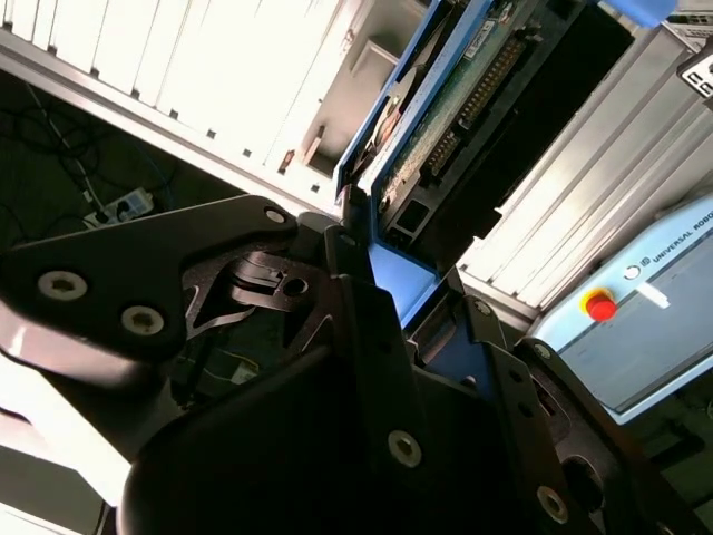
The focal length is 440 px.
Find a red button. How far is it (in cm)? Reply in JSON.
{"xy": [599, 307], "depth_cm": 48.9}
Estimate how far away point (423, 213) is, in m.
0.131
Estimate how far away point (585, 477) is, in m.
0.100
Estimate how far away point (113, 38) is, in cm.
40.3
